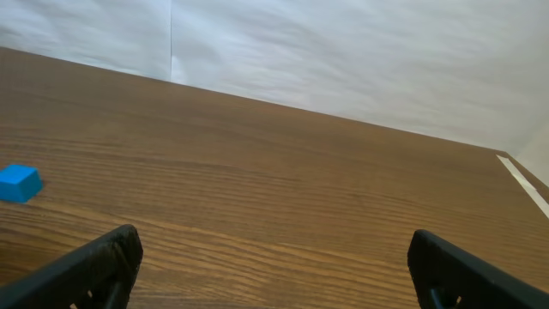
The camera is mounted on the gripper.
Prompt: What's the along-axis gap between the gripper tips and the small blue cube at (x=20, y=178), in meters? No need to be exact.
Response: 0.16 m

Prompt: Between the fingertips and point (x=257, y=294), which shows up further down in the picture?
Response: point (x=257, y=294)

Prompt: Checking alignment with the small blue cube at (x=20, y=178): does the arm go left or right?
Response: left

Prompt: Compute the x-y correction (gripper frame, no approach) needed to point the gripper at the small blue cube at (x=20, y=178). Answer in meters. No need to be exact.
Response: 0.26 m left / 0.08 m down

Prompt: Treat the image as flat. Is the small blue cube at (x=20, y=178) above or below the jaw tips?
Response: above

